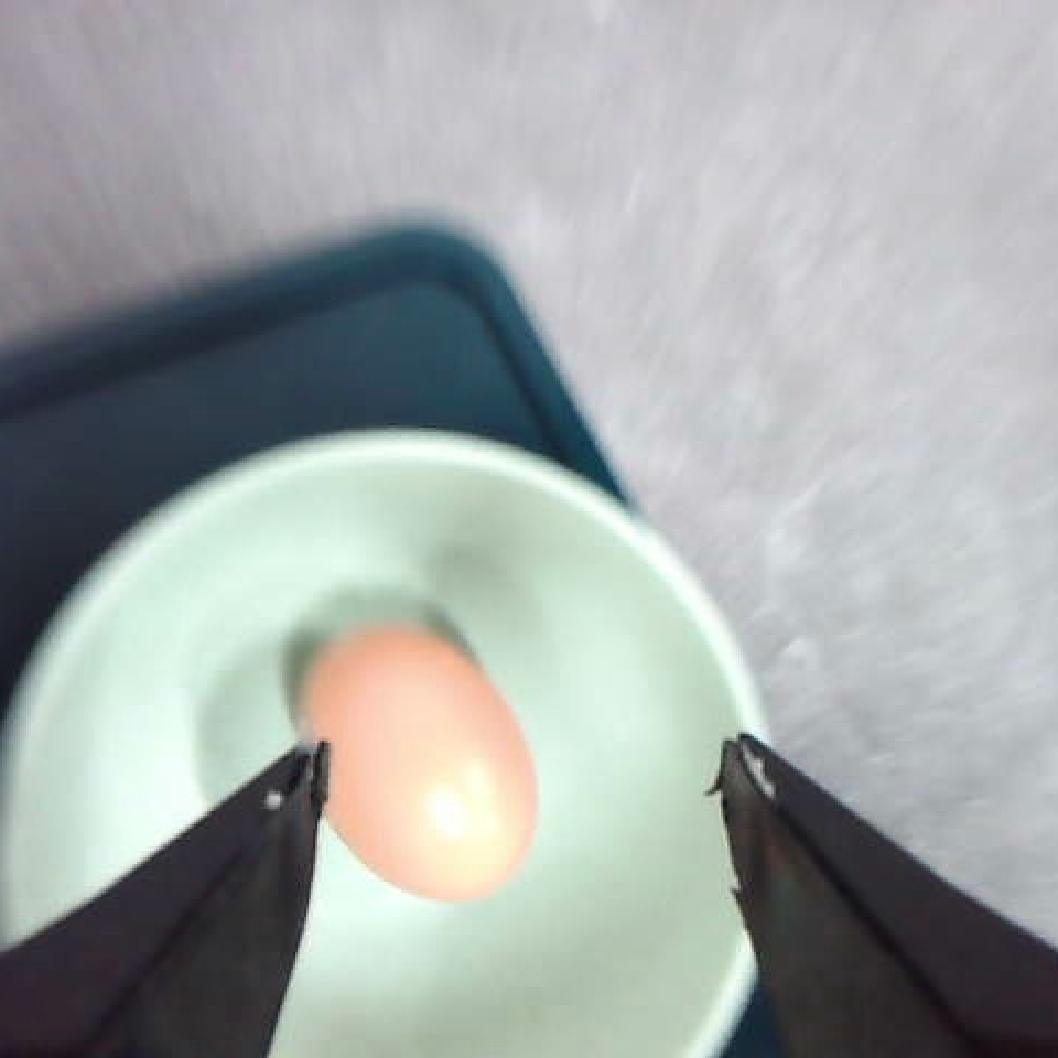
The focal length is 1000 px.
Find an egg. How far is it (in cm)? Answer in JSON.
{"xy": [430, 803], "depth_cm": 21.1}
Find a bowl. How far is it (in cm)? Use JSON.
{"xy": [150, 704], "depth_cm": 19.4}
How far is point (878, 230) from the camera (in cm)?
32.2
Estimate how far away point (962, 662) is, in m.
0.286
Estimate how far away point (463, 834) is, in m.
0.212
